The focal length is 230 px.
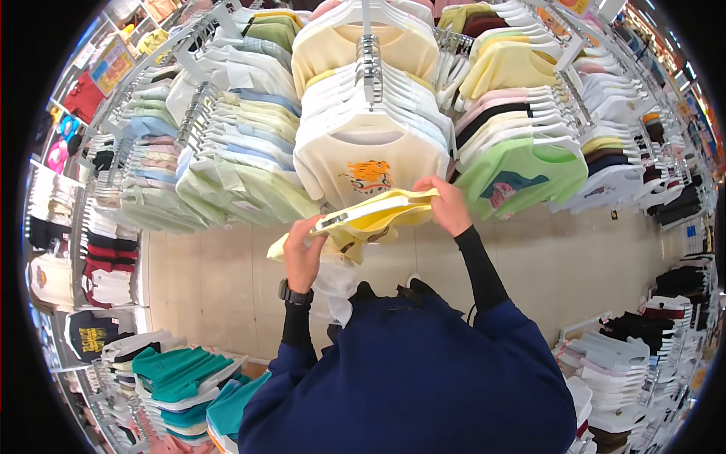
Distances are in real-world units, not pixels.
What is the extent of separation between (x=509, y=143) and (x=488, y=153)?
73mm

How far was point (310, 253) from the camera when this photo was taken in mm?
388

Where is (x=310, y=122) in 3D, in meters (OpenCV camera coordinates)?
(-0.181, -0.294, 0.535)

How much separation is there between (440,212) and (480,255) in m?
0.114

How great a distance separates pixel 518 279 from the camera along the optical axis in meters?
1.635

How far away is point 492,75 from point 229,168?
2.525ft

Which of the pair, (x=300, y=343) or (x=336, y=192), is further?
(x=336, y=192)

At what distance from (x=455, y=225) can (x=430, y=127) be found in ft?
0.942

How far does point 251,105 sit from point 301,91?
0.166m

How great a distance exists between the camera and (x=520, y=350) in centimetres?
27.6

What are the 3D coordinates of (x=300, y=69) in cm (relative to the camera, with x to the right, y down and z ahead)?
(-22.9, -47.4, 51.2)

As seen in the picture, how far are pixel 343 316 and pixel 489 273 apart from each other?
0.365m

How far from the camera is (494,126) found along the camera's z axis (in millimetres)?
542

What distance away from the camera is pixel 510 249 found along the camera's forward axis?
1.555 meters

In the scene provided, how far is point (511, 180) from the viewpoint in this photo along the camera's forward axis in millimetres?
724

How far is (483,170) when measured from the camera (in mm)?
625

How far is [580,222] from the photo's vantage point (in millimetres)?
1666

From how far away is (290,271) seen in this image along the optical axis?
1.242 feet

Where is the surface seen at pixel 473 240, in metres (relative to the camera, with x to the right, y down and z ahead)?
(0.171, 0.010, 0.400)
